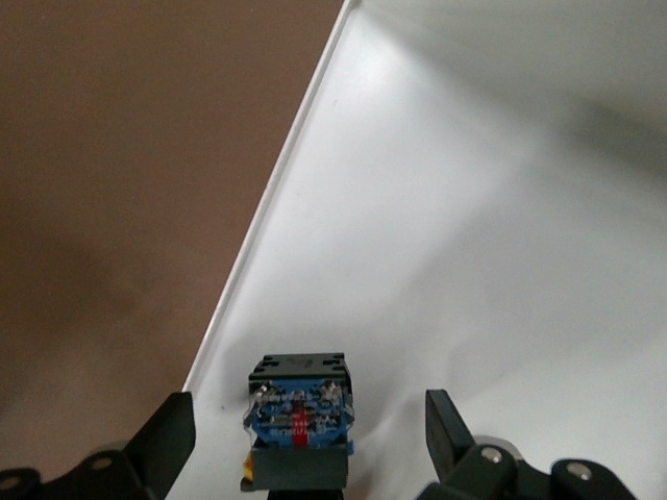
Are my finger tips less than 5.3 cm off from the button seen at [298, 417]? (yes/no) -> yes
